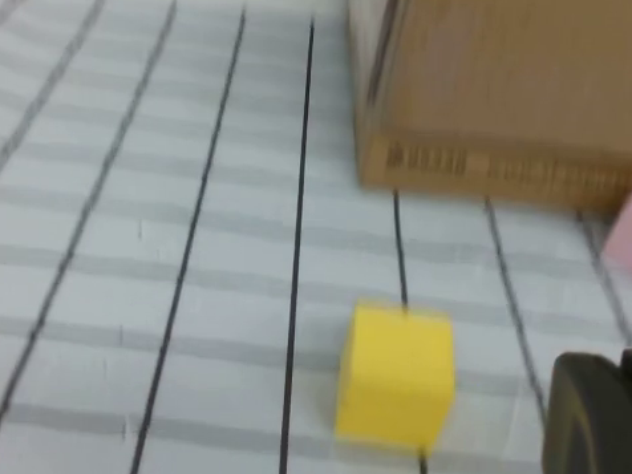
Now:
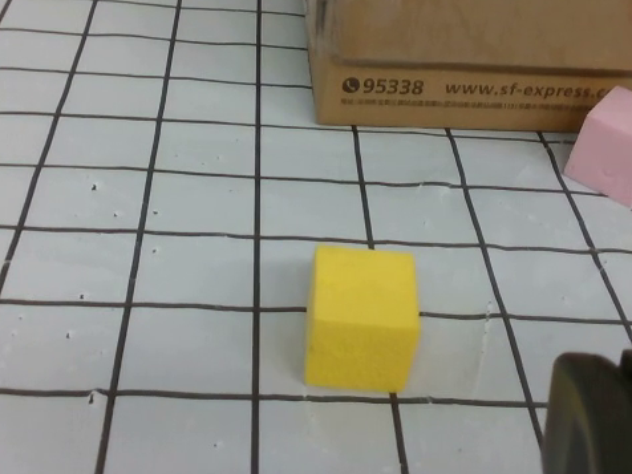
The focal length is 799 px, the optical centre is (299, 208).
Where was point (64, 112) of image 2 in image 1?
[117, 153]
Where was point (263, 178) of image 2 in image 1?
[303, 235]
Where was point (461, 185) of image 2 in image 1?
[498, 256]
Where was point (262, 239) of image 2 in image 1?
[299, 292]
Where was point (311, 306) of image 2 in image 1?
[347, 359]
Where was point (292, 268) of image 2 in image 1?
[328, 324]
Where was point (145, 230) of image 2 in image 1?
[185, 276]
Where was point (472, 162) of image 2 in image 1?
[510, 235]
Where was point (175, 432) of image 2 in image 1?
[204, 473]
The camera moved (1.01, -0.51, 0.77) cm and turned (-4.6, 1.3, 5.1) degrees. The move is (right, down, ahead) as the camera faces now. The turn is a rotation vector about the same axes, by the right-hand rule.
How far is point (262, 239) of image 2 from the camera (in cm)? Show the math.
Match in image 1: (299, 292)
Lens distortion: small
Corrected for the turn = (299, 292) rotated by (4.6, -1.3, -5.1) degrees = (286, 228)
Shift in x = 286 − 262 = 24 px
Pixels from centre = 286 − 299 = -13 px
Depth = (focal length × move right − pixels from centre × move ahead) / shift = (799 × 1.01 − (-13) × 0.77) / 24 = (806.99 − (-10.01)) / 24 = 817 / 24 = 34.0 cm
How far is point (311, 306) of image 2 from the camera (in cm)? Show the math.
Match in image 1: (347, 359)
Lens distortion: small
Corrected for the turn = (347, 359) rotated by (4.6, -1.3, -5.1) degrees = (339, 289)
Shift in x = 339 − 311 = 28 px
Pixels from centre = 339 − 299 = 40 px
Depth = (focal length × move right − pixels from centre × move ahead) / shift = (799 × 1.01 − 40 × 0.77) / 28 = (806.99 − 30.8) / 28 = 776.19 / 28 = 27.7 cm
